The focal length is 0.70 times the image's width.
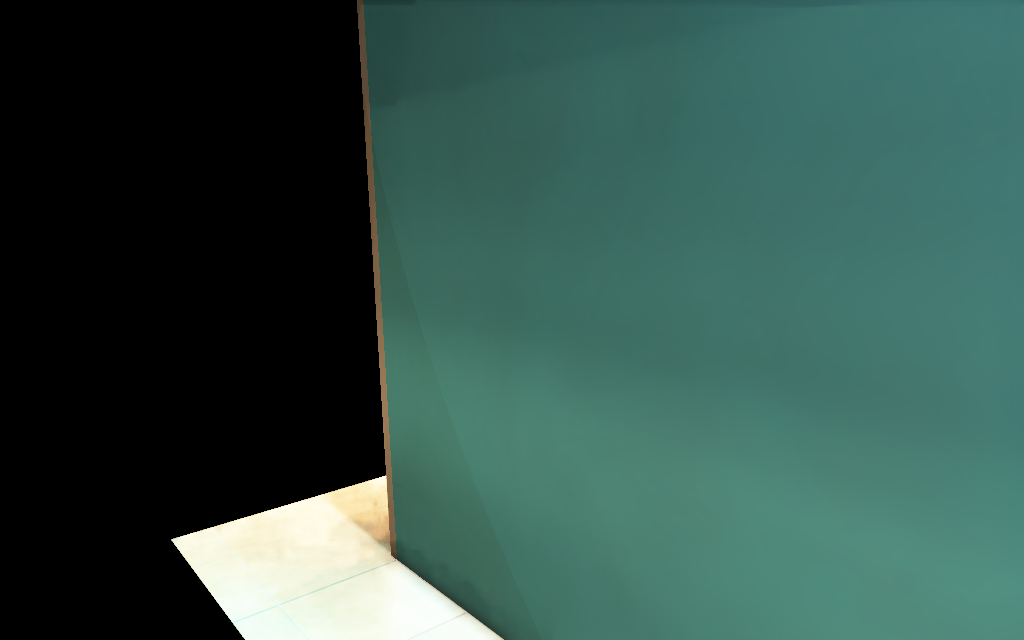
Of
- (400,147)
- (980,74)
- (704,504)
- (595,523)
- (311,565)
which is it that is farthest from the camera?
(311,565)

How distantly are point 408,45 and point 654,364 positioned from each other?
83.7 cm

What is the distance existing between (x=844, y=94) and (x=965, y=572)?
1.707 ft

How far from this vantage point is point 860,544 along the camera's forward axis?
0.838 metres

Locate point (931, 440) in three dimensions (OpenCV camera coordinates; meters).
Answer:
(0.442, 0.127, 0.762)

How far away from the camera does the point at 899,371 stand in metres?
0.778

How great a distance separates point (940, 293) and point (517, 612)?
992 mm

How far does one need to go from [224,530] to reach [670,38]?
5.598 ft

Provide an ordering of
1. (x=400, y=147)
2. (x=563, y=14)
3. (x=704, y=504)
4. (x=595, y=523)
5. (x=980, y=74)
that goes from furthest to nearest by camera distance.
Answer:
(x=400, y=147) → (x=595, y=523) → (x=563, y=14) → (x=704, y=504) → (x=980, y=74)

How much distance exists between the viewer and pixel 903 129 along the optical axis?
2.437 ft

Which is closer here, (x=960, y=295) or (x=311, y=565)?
(x=960, y=295)

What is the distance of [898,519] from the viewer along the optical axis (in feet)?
2.624

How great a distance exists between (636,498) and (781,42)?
667 millimetres

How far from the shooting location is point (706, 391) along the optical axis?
38.65 inches

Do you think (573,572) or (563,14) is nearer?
(563,14)

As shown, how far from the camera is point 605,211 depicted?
3.555 feet

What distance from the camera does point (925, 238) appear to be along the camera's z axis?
2.428 ft

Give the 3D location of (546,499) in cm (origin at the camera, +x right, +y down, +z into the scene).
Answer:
(6.1, 32.0, 128.8)

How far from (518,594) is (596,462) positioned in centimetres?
39.3

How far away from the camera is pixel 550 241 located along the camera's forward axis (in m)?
1.189

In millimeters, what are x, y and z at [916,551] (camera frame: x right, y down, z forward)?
(441, 253, 789)

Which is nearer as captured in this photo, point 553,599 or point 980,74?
point 980,74

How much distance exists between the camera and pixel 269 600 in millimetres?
1622
